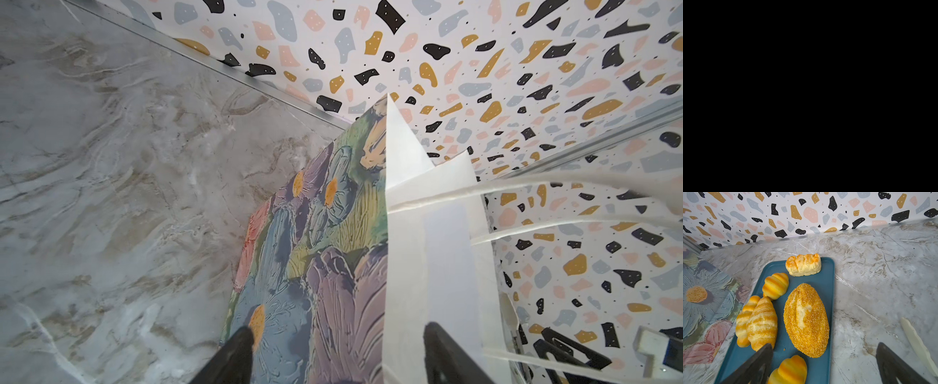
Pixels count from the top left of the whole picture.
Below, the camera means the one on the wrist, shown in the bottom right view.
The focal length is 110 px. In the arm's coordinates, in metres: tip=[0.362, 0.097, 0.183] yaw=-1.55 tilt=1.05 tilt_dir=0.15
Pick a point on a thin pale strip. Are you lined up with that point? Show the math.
Thin pale strip: pixel (917, 344)
Where the gripper would land if lowered straight down: (841, 356)
Error right in the image: about 0.140 m
Error up in the image: about 0.017 m
Image right, in the arm's axes = (cos(yaw), sin(yaw)) = (cos(-1.55), sin(-1.55)) = (0.021, -1.000)
Image up, in the arm's axes = (-sin(yaw), cos(yaw)) = (1.000, 0.021)
Move = error right * image right + error up * image up = 0.140 * (0.021, -1.000) + 0.017 * (1.000, 0.021) = (0.020, -0.140) m
New position = tip + move = (0.362, 0.097) + (0.020, -0.140) = (0.382, -0.043) m
Length of the move = sqrt(0.020^2 + (-0.140)^2) = 0.141 m
Lined up (within 0.02 m)? 0.141 >= 0.02, so no
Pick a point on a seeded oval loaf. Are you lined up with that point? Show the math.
Seeded oval loaf: pixel (806, 319)
Where the gripper would land if lowered straight down: (841, 356)
Error right in the image: about -0.064 m
Error up in the image: about 0.058 m
Image right, in the arm's axes = (cos(yaw), sin(yaw)) = (cos(-1.55), sin(-1.55)) = (0.021, -1.000)
Image up, in the arm's axes = (-sin(yaw), cos(yaw)) = (1.000, 0.021)
Move = error right * image right + error up * image up = -0.064 * (0.021, -1.000) + 0.058 * (1.000, 0.021) = (0.057, 0.065) m
New position = tip + move = (0.362, 0.097) + (0.057, 0.065) = (0.419, 0.162) m
Length of the move = sqrt(0.057^2 + 0.065^2) = 0.086 m
Lined up (within 0.02 m)? 0.086 >= 0.02, so no
